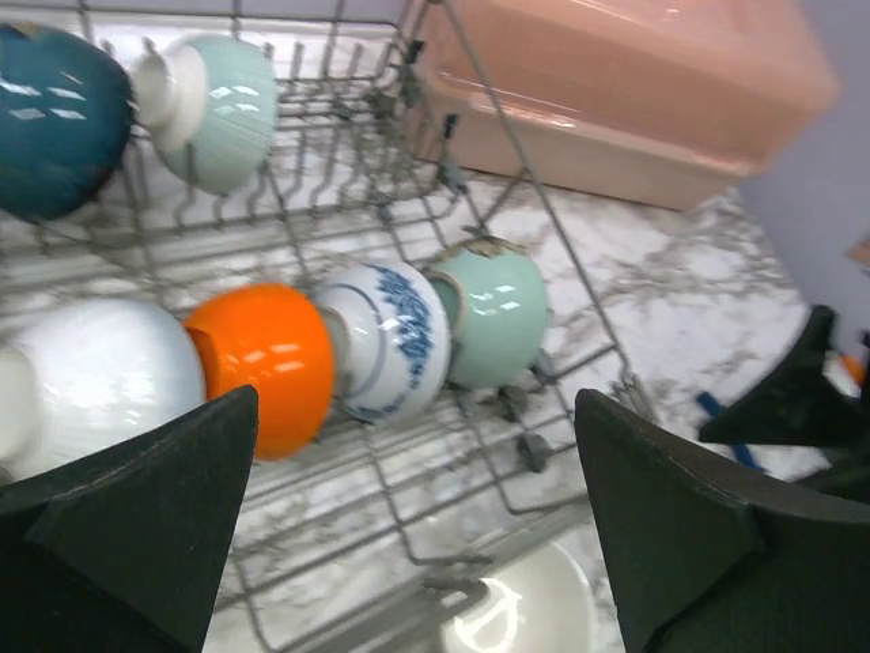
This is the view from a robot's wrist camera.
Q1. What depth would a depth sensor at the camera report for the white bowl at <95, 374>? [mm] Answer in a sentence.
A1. The distance between the lens and the white bowl at <95, 374> is 252 millimetres.

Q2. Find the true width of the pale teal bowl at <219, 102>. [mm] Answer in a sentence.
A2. The physical width of the pale teal bowl at <219, 102> comes out to 89 millimetres.

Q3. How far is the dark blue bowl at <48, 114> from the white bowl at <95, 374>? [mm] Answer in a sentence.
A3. The direct distance between the dark blue bowl at <48, 114> and the white bowl at <95, 374> works out to 157 millimetres.

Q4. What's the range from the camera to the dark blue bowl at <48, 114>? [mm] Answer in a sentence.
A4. The distance between the lens and the dark blue bowl at <48, 114> is 294 millimetres.

